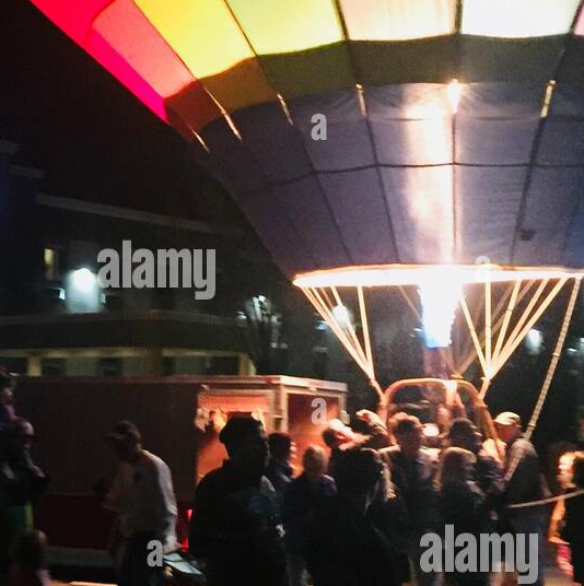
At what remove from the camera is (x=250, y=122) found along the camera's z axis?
12.3m

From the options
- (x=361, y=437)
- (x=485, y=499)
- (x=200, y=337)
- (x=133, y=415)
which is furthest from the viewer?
(x=200, y=337)

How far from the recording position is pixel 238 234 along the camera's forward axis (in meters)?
52.8

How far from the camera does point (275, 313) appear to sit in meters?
43.4

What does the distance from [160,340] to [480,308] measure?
2137 cm

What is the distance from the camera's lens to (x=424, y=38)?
11289 millimetres

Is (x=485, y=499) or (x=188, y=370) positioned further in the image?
(x=188, y=370)

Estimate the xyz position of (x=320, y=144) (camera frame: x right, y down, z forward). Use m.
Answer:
(0.26, -1.39, 11.98)

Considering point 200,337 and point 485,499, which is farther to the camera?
point 200,337

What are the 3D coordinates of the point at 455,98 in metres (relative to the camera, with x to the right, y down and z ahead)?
(1.43, -1.72, 11.50)

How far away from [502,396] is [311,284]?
3022 centimetres

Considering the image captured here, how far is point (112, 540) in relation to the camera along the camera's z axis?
9246mm

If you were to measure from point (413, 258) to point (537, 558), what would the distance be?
10.1 feet

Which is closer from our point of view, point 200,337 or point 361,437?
point 361,437

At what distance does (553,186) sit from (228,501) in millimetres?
6865

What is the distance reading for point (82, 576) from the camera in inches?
598

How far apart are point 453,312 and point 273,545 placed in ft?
23.7

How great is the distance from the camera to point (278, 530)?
6.21 metres

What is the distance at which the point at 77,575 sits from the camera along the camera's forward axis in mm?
15223

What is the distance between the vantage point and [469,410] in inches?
501

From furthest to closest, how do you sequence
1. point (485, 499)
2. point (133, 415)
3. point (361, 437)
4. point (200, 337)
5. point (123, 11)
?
point (200, 337) → point (133, 415) → point (123, 11) → point (485, 499) → point (361, 437)

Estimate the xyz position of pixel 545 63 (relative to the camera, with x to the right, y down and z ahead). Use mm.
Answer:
(2189, -1996, 11396)

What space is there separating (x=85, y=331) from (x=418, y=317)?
21.6 metres
